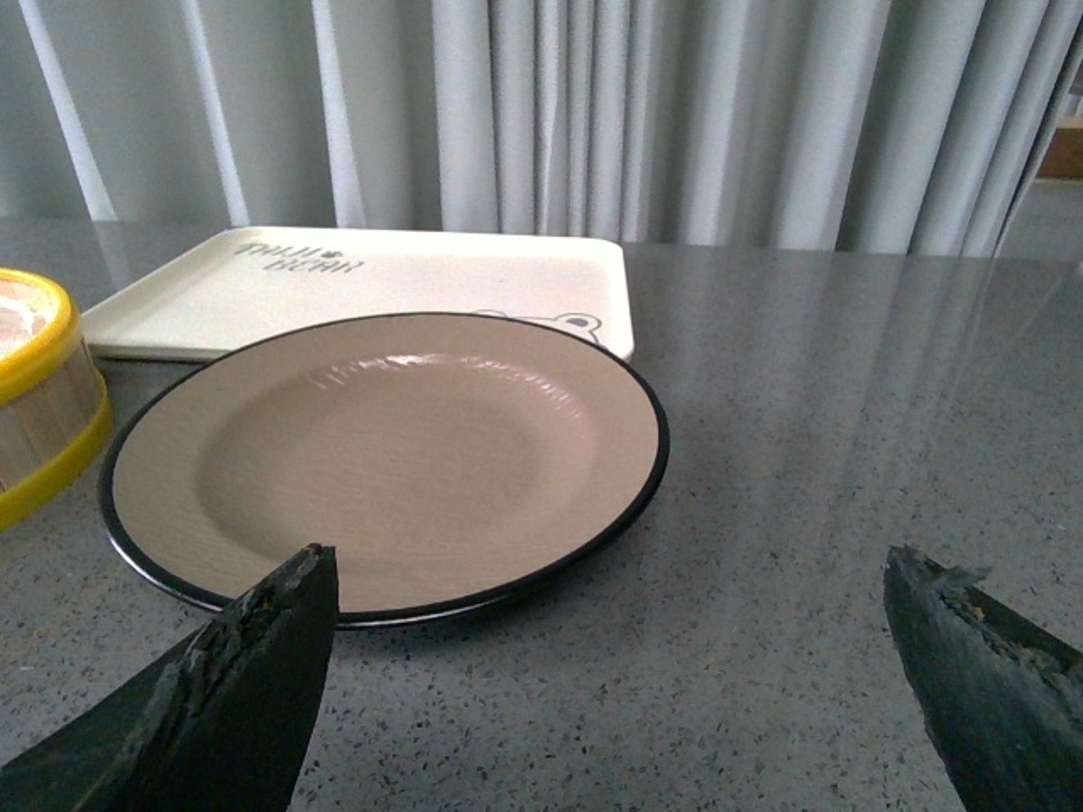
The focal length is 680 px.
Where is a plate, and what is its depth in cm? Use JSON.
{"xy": [467, 452], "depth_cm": 31.6}
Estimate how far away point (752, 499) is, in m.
0.322
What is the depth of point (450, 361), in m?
0.366
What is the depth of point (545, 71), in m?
0.605
